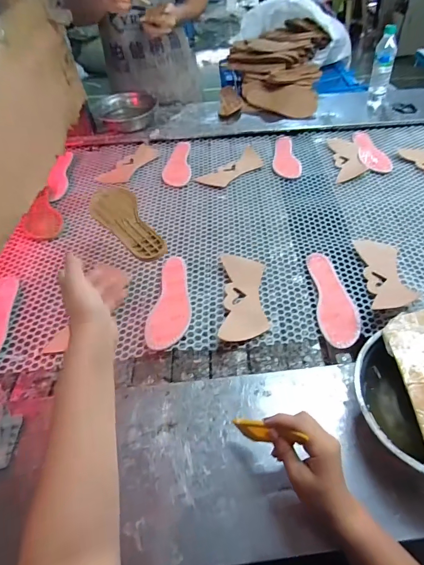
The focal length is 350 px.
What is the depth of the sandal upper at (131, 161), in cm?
103.4
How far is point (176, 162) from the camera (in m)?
1.03
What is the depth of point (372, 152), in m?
1.06
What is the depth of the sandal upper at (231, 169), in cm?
101.4
